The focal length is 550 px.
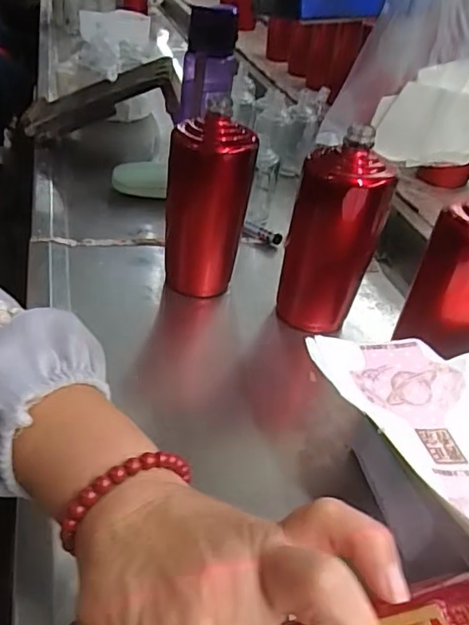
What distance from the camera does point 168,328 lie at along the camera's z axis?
0.613 m

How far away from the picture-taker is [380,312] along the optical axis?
0.640 m

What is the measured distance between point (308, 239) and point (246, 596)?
39.9 centimetres

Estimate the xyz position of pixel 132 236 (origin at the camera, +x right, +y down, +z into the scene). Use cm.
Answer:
(-13.1, -9.7, 69.1)

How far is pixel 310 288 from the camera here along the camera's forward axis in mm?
555

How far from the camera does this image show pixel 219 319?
1.961 feet

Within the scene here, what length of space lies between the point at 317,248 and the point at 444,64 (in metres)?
0.216

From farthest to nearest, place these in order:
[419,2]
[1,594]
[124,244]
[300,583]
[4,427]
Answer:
1. [124,244]
2. [419,2]
3. [1,594]
4. [4,427]
5. [300,583]

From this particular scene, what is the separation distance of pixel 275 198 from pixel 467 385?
16.05 inches

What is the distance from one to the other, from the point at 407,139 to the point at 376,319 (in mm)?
190

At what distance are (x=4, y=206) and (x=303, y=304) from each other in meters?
0.978

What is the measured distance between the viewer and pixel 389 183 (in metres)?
0.497

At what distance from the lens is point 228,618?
0.172 metres

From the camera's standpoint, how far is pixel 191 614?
0.170 metres

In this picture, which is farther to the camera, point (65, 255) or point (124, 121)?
point (124, 121)

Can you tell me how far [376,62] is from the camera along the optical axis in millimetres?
547

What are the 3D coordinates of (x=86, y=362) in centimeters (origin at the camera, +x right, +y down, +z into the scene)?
(-7.9, 2.7, 28.4)

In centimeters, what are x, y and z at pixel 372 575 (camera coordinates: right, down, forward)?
(4.6, 8.9, 18.5)

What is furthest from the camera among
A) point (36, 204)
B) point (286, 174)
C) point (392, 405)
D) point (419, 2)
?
point (286, 174)

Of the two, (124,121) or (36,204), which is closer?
(36,204)

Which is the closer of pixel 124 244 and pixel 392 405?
pixel 392 405

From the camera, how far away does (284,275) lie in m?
0.560

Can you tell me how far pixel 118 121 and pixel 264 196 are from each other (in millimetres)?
395
